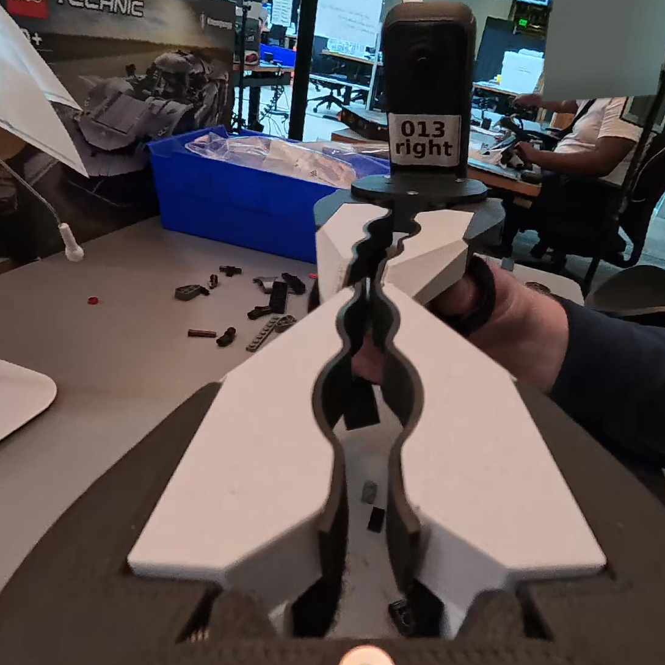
From where this photo was taken, how far away is pixel x=300, y=268? 60.5 centimeters.
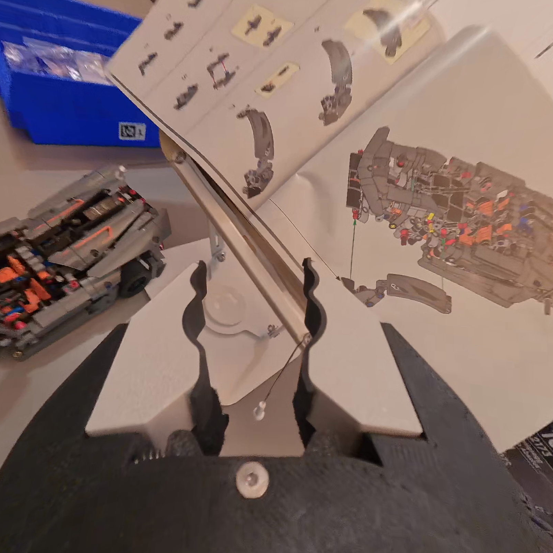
From where this photo was taken, how far away is pixel x=415, y=395? 7.1 centimeters.
